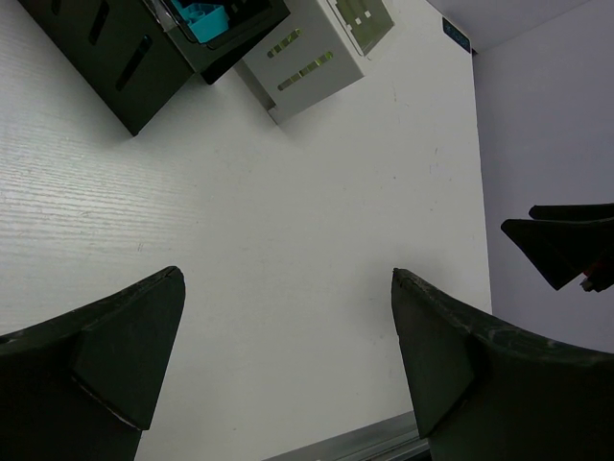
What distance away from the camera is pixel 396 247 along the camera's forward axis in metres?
0.54

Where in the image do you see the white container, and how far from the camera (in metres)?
(307,61), 0.349 metres

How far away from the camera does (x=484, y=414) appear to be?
0.07 meters

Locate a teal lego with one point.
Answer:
[196, 14]

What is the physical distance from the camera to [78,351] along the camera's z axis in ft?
0.26

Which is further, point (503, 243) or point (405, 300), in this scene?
point (503, 243)

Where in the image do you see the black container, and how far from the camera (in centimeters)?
[106, 58], 26.9 centimeters

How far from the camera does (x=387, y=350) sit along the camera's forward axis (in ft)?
1.66

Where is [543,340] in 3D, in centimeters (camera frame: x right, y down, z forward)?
(5.2, 2.3, 8.0)

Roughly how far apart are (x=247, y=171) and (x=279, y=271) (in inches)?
4.41

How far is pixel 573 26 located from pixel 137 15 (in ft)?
2.68

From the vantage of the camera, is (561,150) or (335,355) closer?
(335,355)

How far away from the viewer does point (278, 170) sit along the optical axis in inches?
16.69

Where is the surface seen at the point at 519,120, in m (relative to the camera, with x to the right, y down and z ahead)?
(0.445, -0.230, 0.756)

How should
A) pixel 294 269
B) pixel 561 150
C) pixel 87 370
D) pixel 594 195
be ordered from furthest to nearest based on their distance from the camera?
1. pixel 561 150
2. pixel 594 195
3. pixel 294 269
4. pixel 87 370

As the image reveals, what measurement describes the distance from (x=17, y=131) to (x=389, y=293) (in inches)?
17.40

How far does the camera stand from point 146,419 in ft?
0.38

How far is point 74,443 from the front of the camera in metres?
0.08

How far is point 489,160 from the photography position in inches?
31.17

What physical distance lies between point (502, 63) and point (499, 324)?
88.7 centimetres
